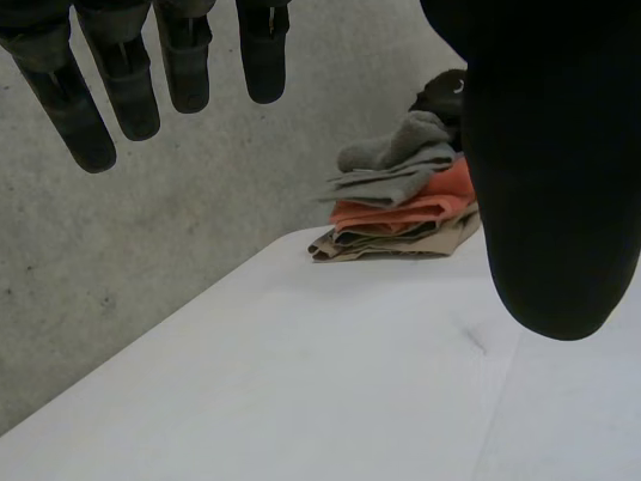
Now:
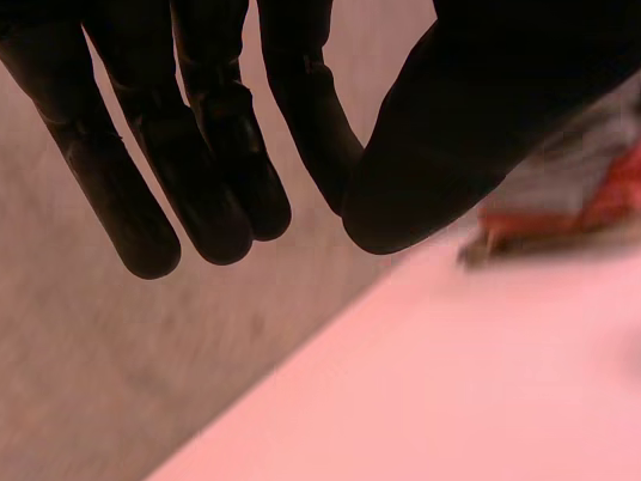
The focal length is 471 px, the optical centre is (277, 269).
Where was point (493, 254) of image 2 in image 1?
[336, 247]
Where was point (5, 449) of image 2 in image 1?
out of view
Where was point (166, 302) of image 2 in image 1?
[7, 273]
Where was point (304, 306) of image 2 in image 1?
[160, 288]
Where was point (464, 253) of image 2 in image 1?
[314, 244]
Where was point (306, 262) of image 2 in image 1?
[166, 244]
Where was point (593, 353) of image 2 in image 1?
[390, 342]
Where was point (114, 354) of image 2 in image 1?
out of view
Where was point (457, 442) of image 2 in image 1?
[270, 416]
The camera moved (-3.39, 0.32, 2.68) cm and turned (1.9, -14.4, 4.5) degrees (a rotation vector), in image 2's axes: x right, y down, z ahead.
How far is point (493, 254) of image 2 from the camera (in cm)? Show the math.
Same point in image 1: (336, 247)
Lens distortion: small
Without the rotation = (336, 247) rotated by (-1.9, 14.4, -4.5) degrees = (461, 252)
Disparity in x = 461 - 493 = -32 px
Pixels from centre = 461 - 277 = 184 px
Depth = (focal length * move right - pixels from centre * move ahead) / disparity = (471 * (-3.39) - 184 * 2.68) / (-32) = (-1596.69 - 493.12) / (-32) = -2089.81 / (-32) = 65.3 cm
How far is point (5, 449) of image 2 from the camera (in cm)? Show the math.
Same point in image 1: out of view, so can't triangulate
Depth ≈ 50.7 cm
